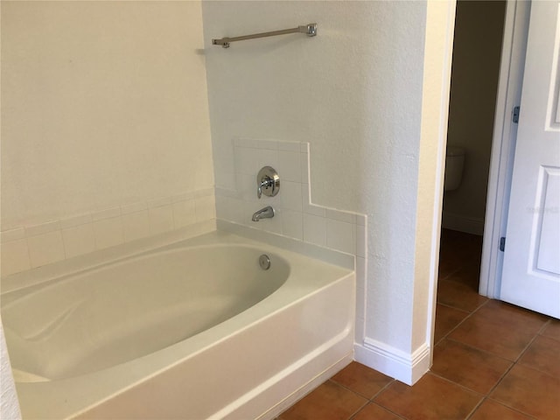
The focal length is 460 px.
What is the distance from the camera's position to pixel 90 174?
2.01 m

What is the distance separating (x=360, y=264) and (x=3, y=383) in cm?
155

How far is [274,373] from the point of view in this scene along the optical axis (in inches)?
66.9

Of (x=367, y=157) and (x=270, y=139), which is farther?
(x=270, y=139)

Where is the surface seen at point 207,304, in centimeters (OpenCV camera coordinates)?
(-36, 47, 230)

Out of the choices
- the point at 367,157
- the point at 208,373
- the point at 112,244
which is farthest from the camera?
the point at 112,244

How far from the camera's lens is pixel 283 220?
7.22 feet

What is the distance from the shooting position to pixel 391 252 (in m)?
1.82

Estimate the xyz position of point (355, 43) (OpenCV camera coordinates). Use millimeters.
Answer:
(287, -633, 1748)

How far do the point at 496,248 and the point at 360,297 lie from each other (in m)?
1.01

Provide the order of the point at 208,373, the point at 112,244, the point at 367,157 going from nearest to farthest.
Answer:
1. the point at 208,373
2. the point at 367,157
3. the point at 112,244

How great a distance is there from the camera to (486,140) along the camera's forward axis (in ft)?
11.3

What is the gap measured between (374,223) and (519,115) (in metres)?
1.03

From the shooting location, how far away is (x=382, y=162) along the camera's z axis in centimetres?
176

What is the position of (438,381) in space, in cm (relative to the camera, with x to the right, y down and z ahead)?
(65, 70, 188)

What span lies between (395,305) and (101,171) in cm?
139

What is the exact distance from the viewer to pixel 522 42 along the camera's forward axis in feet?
7.23

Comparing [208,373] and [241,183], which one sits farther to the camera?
[241,183]

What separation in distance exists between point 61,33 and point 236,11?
0.78m

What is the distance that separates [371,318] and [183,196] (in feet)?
3.67

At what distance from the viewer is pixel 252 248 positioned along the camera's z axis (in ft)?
7.48

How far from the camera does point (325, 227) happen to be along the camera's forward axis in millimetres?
2018

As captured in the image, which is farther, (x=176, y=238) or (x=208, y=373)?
(x=176, y=238)
